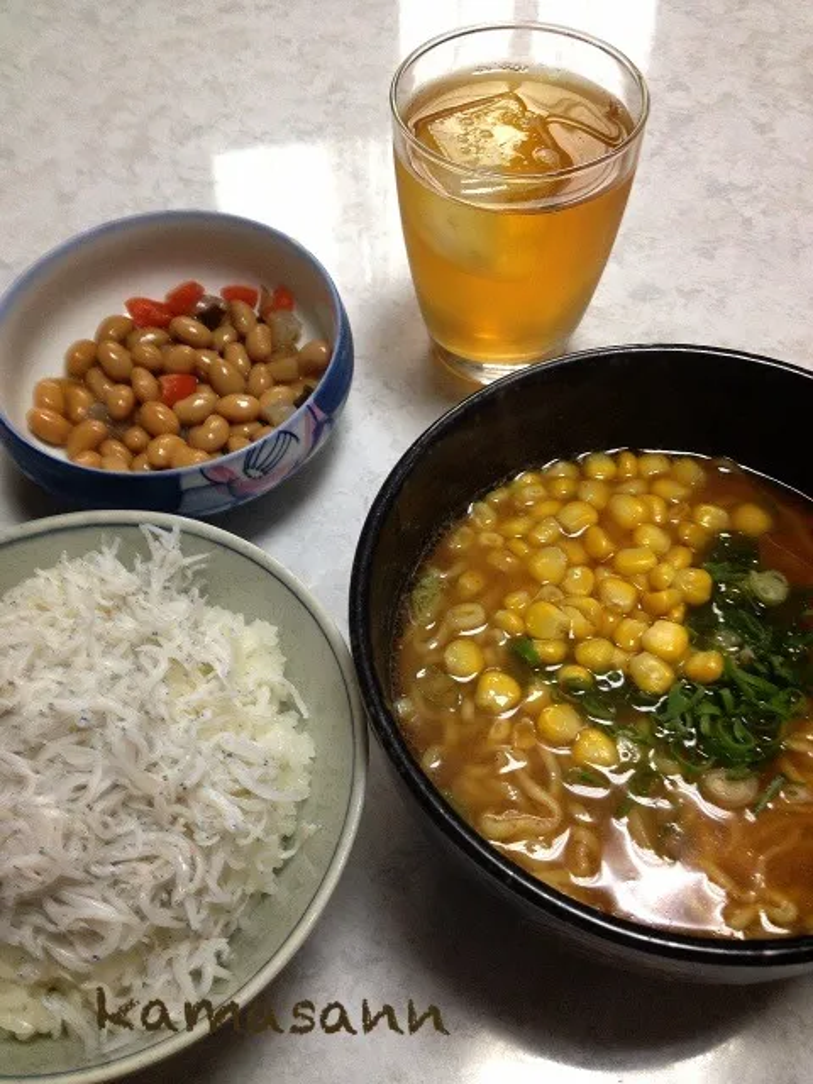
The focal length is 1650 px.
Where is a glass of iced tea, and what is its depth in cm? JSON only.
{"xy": [512, 183], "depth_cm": 44.0}
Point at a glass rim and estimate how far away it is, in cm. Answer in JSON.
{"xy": [522, 27], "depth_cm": 48.6}
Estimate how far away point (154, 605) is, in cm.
43.2
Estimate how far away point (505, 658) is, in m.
0.426
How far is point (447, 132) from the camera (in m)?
0.469
